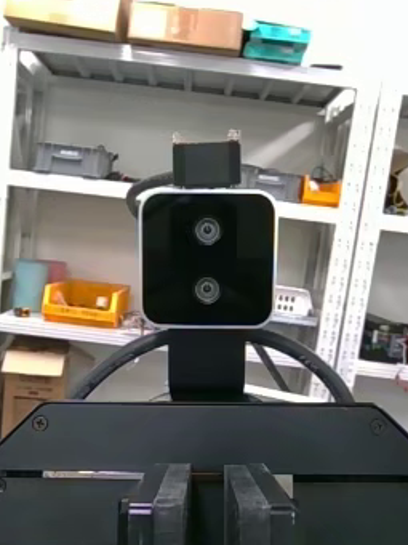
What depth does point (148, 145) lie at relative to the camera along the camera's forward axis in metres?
2.88

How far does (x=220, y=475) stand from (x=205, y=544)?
0.062 feet

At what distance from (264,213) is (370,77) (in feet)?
7.98

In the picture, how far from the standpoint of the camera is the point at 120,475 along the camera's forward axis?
0.17 metres

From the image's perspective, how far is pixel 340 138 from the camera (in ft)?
8.86

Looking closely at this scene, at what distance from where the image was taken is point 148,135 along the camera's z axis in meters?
2.88

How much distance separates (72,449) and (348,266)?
7.770 ft

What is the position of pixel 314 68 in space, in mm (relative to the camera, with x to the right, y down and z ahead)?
(402, -740, 2435)

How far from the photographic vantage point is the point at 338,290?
246.4 centimetres

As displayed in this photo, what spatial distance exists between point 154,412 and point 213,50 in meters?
2.33

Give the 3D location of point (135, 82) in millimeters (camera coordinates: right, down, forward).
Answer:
(-298, -805, 2814)

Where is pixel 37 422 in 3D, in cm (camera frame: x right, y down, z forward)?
(-4.7, 4.3, 17.4)

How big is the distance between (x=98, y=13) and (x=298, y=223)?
1146 mm

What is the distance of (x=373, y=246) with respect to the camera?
8.050ft

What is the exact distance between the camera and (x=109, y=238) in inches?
112.90

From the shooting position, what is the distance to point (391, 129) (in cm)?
245.7

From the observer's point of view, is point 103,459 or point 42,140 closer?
point 103,459

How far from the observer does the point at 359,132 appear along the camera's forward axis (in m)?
2.47

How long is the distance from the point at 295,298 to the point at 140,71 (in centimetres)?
109.0

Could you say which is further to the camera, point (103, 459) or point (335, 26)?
point (335, 26)
